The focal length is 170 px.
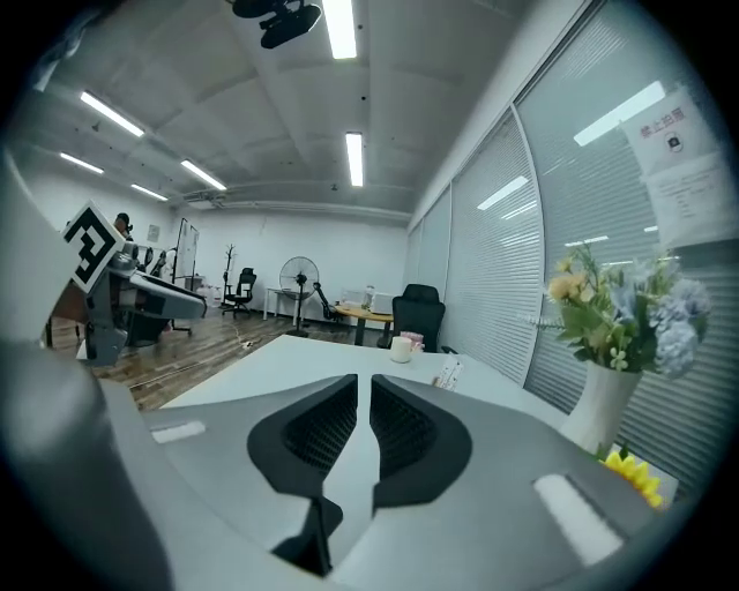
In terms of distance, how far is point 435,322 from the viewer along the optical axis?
5.020 feet

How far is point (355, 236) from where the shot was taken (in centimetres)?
394.9

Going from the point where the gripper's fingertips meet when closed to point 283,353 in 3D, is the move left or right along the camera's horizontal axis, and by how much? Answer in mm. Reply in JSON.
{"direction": "left", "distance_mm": 309}

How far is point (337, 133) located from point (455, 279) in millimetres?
3024

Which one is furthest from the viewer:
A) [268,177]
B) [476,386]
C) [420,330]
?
[268,177]

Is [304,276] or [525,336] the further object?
[304,276]

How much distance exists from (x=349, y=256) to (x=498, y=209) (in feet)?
10.75

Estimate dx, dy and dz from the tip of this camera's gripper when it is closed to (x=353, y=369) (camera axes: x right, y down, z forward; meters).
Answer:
(-0.041, 0.222, 0.468)

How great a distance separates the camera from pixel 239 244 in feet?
12.78

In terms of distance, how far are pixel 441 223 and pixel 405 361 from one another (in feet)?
5.89

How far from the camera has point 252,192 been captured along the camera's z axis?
3657mm

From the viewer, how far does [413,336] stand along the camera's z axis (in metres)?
1.45

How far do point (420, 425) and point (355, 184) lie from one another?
3.29 metres

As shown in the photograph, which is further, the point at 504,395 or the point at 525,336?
the point at 525,336

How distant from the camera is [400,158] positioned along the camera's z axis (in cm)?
275.8

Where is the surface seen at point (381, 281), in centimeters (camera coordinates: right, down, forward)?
(31.2, -21.6, 387.7)

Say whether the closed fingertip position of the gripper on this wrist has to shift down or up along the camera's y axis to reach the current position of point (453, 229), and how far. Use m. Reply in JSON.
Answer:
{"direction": "up", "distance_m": 0.675}

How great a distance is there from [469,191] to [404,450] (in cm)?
179.9

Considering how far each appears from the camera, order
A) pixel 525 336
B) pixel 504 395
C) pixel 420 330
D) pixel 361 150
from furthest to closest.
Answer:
pixel 361 150
pixel 420 330
pixel 525 336
pixel 504 395

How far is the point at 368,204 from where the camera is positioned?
3.66 meters

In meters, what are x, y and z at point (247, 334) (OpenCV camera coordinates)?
(-1.976, 0.718, 2.512)

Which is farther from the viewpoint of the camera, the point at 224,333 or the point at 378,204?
the point at 378,204

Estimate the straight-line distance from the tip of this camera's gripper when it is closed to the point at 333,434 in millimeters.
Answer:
40

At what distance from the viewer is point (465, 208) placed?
54.10 inches

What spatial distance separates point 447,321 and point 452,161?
177.7cm

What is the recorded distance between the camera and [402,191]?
330.6 cm

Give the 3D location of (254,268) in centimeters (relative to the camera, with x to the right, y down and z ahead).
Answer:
(-280.4, -55.5, 388.9)
